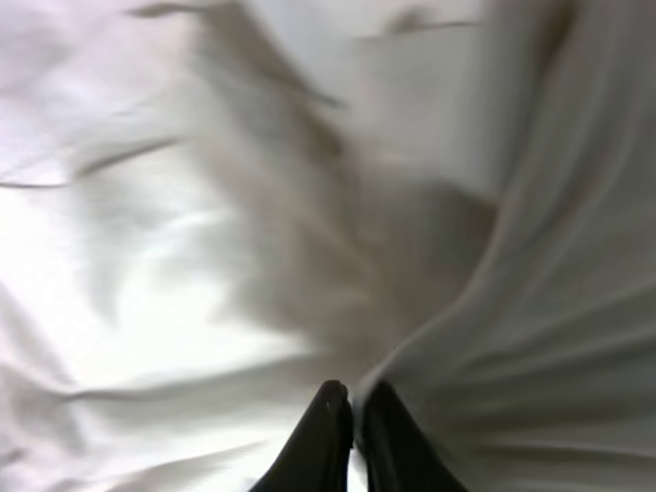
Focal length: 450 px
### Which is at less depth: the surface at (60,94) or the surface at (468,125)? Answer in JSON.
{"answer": "surface at (468,125)"}

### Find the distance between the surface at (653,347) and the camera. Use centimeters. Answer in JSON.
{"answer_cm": 9.7}

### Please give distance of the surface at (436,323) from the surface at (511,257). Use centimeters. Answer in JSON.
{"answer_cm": 2.5}

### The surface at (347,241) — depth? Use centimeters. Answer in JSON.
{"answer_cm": 12.4}

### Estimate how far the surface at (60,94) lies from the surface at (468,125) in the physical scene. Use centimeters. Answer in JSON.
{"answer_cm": 12.3}

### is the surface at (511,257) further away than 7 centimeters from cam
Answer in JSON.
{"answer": true}

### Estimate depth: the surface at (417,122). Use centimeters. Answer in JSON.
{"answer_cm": 10.9}

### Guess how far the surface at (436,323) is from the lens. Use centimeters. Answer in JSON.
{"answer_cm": 11.3}

